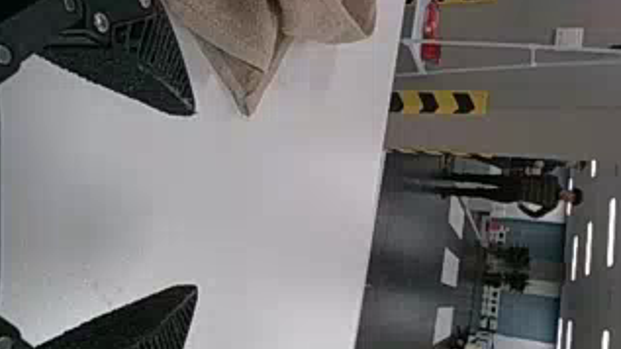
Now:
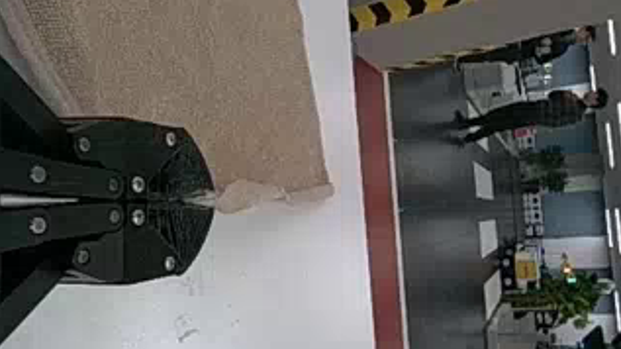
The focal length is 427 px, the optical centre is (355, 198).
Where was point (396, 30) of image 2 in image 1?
[406, 121]
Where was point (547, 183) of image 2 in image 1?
[509, 280]
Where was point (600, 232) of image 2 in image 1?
[550, 340]
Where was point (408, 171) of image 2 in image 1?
[383, 246]
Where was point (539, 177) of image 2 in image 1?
[503, 273]
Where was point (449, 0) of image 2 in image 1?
[460, 109]
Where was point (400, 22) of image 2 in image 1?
[411, 115]
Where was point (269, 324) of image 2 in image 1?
out of view
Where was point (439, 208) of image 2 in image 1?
[404, 288]
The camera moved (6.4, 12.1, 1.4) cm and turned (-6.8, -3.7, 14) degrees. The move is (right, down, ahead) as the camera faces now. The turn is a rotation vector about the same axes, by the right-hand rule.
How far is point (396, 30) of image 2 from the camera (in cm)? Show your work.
Match in image 1: (406, 121)
Lens distortion: small
Without the rotation = (406, 121) rotated by (6.8, 3.7, -14) degrees = (409, 53)
Disparity in y = 53 - 30 = 23 px
Pixels from centre = 53 - 198 = -145 px
Depth = (focal length * move down - pixels from centre * move ahead) / disparity = (427 * 12.1 - (-145) * 1.4) / 23 = (5166.7 - (-203)) / 23 = 5369.7 / 23 = 233.5 cm
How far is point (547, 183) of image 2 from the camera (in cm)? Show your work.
Match in image 1: (509, 280)
Lens distortion: small
Without the rotation = (509, 280) rotated by (6.8, 3.7, -14) degrees = (548, 187)
Disparity in y = 187 - 183 = 4 px, too small to triangulate
Depth by eye ~ 1337.1 cm
